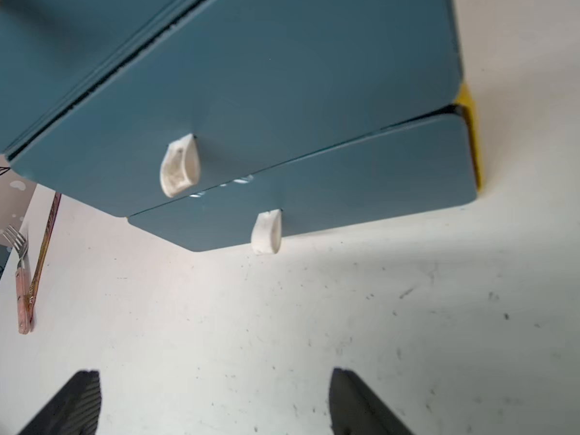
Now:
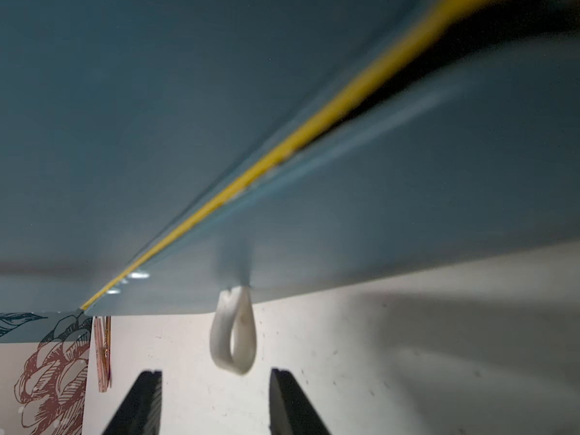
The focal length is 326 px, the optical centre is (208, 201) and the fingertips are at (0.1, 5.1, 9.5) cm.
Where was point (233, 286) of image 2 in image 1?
[273, 209]
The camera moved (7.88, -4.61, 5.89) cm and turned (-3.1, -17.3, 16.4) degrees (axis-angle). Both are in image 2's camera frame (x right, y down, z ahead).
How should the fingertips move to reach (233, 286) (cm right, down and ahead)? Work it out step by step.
Same point in image 1: (273, 209)
Lens distortion: small
Corrected for the turn = (273, 209) rotated by (3.1, 17.3, -16.4) degrees = (381, 155)
Parallax in x = 381 - 233 = 148 px
Pixels from centre = 381 - 208 = 173 px
Depth = (focal length · move right - pixels from centre · move ahead) / parallax = (326 · 7.88 - 173 · 5.89) / 148 = (2568.88 - 1018.97) / 148 = 1549.91 / 148 = 10.5 cm
Right of the camera = (x - centre x) · depth / focal length = (233 - 208) · 10.5 / 326 = 0.8 cm
Down from the camera = (y - centre y) · depth / focal length = (286 - 201) · 10.5 / 326 = 2.7 cm
From the fingertips = (right, down, depth) - fingertips = (0.8, 2.7, 10.5) - (0.1, 5.1, 9.5) = (0.7, -2.4, 1.0) cm
Between the fingers? no
